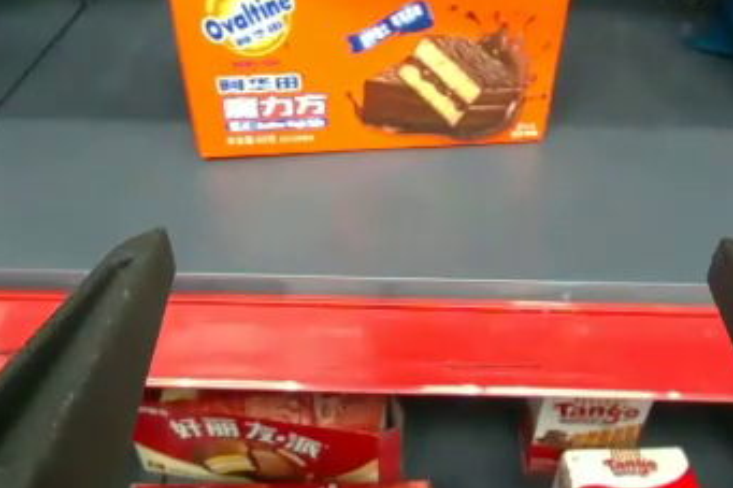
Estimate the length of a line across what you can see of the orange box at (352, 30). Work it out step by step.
Physical span: about 18.0 cm
Endpoints: (179, 40), (563, 20)
Span in pixels = sqrt((563 - 179)^2 + (40 - 20)^2) = 385 px
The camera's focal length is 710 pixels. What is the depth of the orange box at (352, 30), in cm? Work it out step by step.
Distance = focal length * physical span / span in pixels = 710 * 18.0 / 385 = 33.2 cm
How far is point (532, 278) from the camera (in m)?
0.299
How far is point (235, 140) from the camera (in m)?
0.353
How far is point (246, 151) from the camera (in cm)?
35.8
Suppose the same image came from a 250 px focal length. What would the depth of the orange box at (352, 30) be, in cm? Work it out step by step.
Distance = focal length * physical span / span in pixels = 250 * 18.0 / 385 = 11.7 cm
